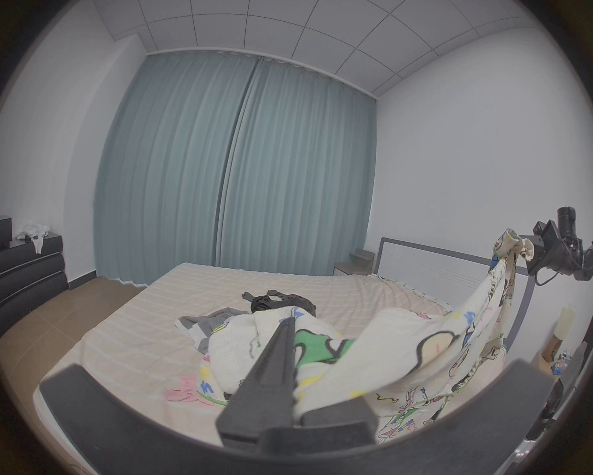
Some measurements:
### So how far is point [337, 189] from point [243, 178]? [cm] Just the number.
101.9

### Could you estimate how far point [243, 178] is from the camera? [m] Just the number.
1.462

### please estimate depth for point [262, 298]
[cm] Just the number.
74.1

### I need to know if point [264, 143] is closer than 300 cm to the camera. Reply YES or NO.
YES

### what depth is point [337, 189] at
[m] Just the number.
1.752

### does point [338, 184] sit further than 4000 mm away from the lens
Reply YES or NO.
NO

